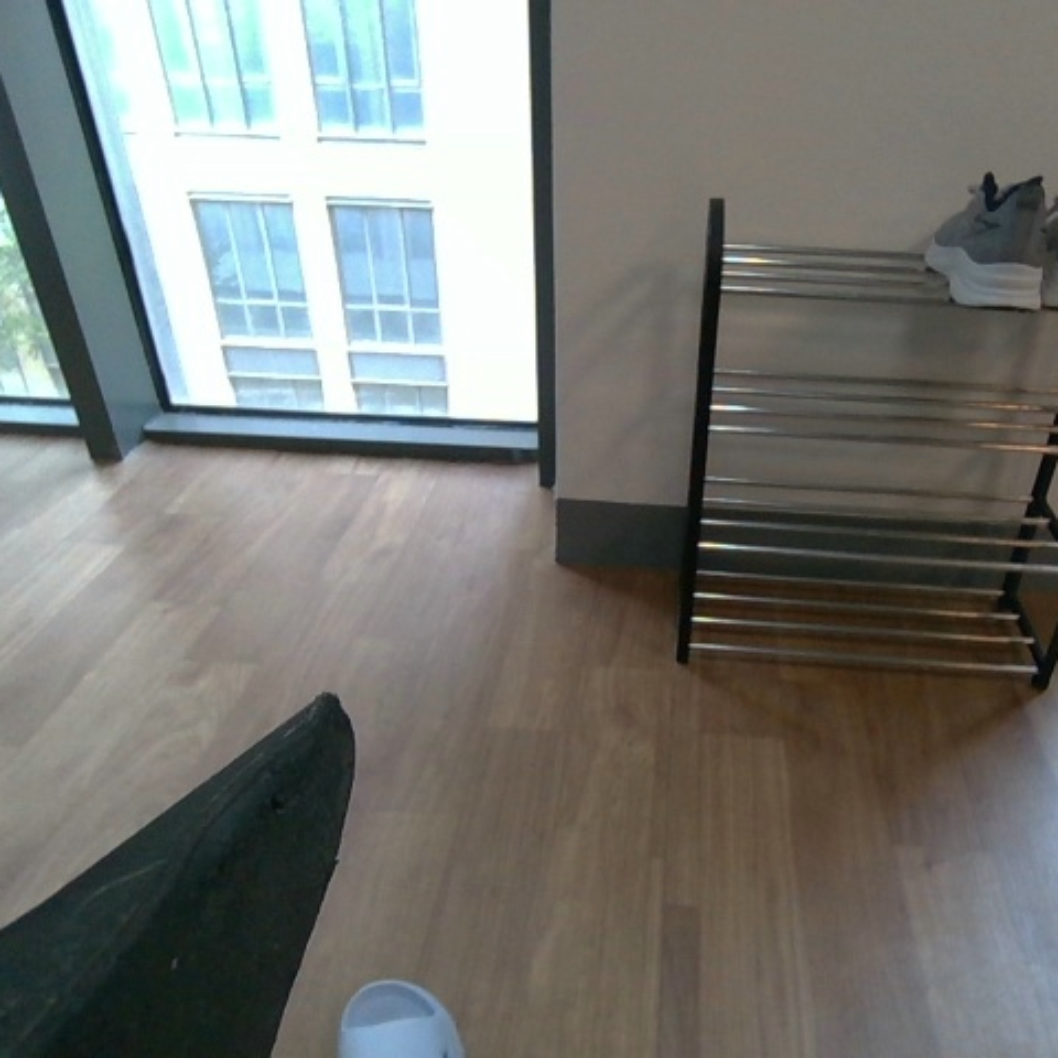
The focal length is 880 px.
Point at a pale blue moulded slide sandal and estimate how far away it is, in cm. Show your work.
Location: (395, 1019)
Edges: (342, 1019), (450, 1019)
Span in the image = 450 - 342 = 108 px
Real span ≈ 8.9 cm
Distance = focal length · real span / span in the image = 880 · 8.9 / 108 = 72.5 cm
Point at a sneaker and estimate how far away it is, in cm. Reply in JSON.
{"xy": [988, 252], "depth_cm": 86.1}
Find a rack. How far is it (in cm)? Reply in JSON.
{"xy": [940, 605], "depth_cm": 120.3}
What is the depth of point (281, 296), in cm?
173.4
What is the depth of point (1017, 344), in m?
1.16
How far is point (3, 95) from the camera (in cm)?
139.3
